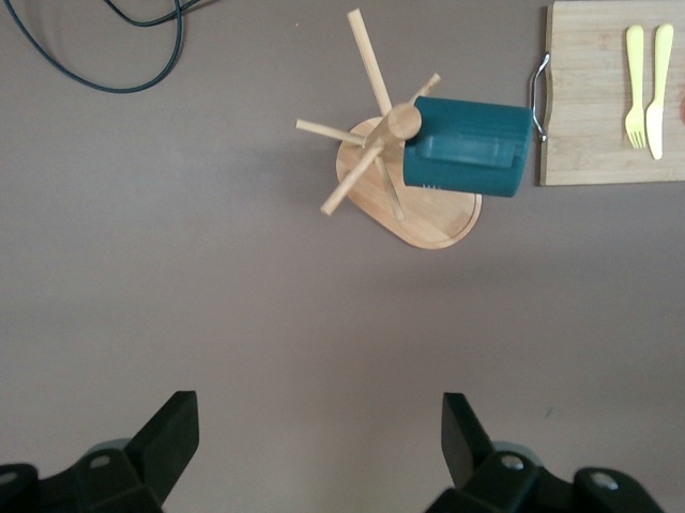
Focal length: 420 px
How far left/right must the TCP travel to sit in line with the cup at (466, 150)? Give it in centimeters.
Around 10.2 centimetres right.
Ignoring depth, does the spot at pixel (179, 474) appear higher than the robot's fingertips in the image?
No.
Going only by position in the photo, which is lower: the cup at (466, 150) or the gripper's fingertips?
The gripper's fingertips are lower in the photo.
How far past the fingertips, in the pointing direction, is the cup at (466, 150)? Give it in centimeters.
Still 16.5 centimetres.
